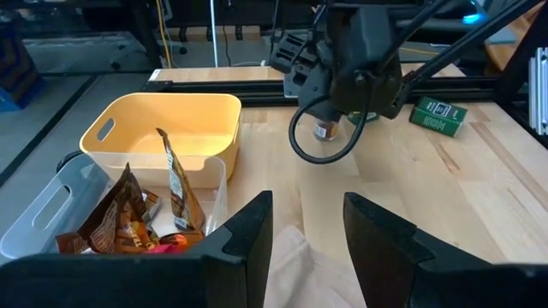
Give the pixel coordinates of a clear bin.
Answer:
[60,205]

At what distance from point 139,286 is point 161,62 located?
276.0 centimetres

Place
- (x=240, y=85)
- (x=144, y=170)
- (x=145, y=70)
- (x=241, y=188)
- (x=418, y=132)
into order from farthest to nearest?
1. (x=145, y=70)
2. (x=240, y=85)
3. (x=418, y=132)
4. (x=241, y=188)
5. (x=144, y=170)

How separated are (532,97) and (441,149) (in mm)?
221

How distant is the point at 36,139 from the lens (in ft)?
6.479

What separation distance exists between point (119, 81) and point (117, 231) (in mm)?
2773

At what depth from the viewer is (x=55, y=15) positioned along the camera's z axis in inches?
112.36

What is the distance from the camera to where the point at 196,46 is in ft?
10.464

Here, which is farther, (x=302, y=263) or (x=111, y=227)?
(x=302, y=263)

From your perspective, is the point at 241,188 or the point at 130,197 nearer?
the point at 130,197

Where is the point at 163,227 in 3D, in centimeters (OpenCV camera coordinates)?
(-14.8, 9.2, 36.0)

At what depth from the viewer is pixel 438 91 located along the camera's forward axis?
0.596 metres

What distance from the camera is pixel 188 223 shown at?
33.8 cm

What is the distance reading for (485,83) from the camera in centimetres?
60.5

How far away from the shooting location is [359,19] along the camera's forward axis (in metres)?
0.226

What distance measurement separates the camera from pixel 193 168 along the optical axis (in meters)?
0.371

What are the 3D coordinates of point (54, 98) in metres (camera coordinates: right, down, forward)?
(-1.930, -0.505, 2.381)

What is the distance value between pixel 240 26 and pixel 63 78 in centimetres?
184.6
